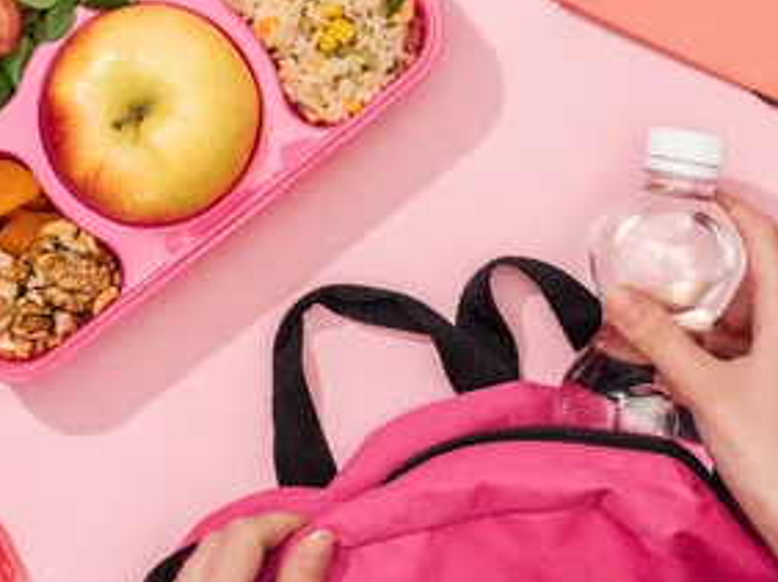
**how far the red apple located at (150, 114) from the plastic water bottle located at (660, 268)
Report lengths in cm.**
19

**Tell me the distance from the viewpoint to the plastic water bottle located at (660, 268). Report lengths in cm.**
66

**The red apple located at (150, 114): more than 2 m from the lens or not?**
No

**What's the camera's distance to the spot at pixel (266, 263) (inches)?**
27

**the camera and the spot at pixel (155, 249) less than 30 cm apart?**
No

